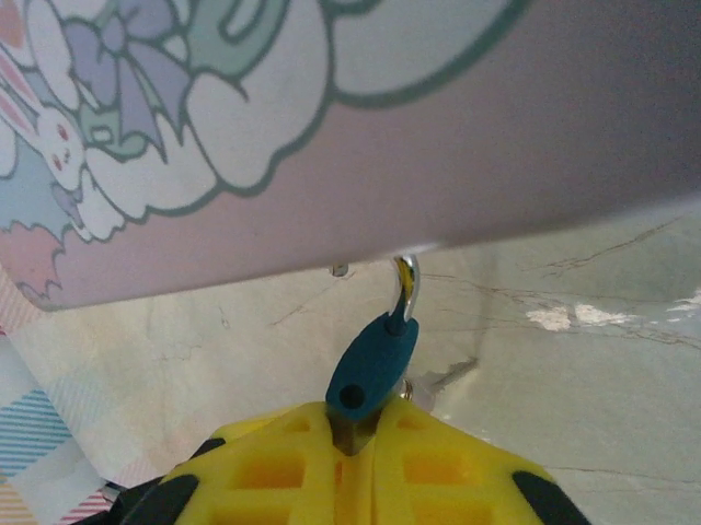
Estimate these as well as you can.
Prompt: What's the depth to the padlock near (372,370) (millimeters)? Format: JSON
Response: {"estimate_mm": 89}

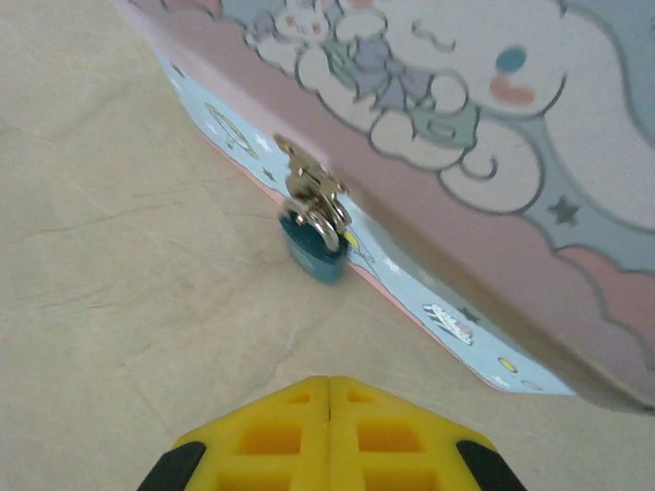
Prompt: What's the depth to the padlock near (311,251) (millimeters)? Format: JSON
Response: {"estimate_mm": 121}

